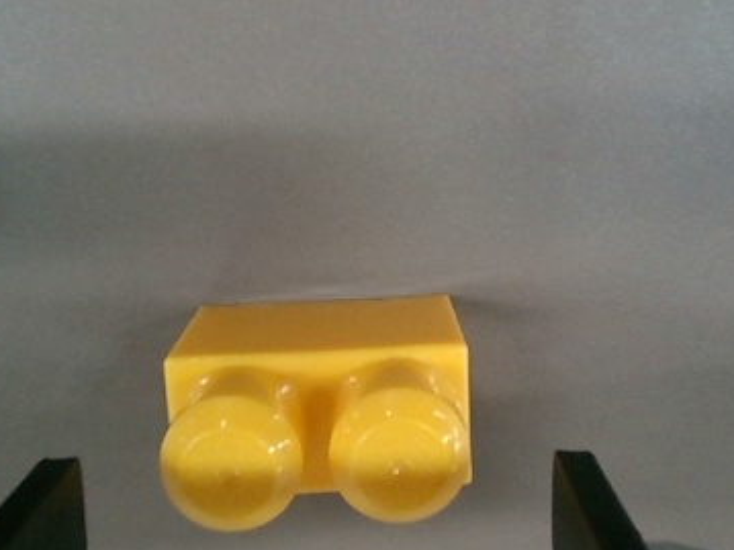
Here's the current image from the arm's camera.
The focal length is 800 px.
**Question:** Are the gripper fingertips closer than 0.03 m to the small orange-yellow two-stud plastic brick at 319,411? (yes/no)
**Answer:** yes

